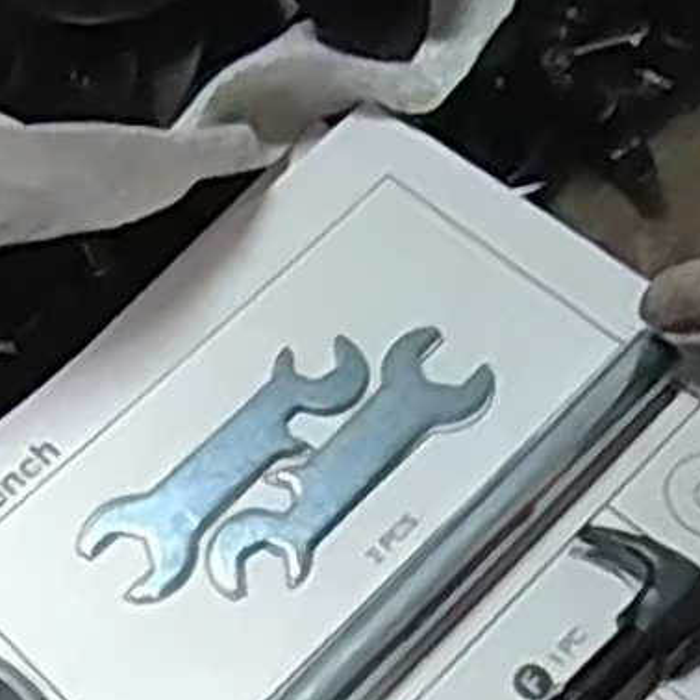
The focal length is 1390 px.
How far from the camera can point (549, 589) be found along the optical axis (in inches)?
14.13

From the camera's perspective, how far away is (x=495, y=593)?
361 millimetres

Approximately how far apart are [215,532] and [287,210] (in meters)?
0.106

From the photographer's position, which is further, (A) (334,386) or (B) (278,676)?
(A) (334,386)

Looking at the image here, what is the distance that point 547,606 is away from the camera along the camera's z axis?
35.7 cm

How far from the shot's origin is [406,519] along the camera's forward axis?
371 mm

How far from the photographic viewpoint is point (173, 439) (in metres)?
0.382

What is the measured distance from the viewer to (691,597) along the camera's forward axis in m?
0.342

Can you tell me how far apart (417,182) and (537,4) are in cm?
10.4

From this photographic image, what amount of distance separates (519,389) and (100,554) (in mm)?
123

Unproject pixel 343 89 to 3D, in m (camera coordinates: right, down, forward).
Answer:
(-0.002, -0.079, 0.435)

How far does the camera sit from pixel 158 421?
1.255 feet

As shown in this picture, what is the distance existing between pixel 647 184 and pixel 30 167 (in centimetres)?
21.9

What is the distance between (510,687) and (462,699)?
0.012 metres

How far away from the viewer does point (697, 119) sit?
1.591 feet

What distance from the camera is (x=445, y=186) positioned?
0.425m

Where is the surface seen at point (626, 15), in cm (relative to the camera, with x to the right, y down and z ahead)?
(9.2, -11.1, 48.6)

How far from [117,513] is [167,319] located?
64 millimetres

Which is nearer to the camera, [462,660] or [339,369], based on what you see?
[462,660]

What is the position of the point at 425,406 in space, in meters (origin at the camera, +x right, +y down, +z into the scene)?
(0.020, 0.016, 0.386)

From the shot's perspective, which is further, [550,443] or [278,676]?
[550,443]
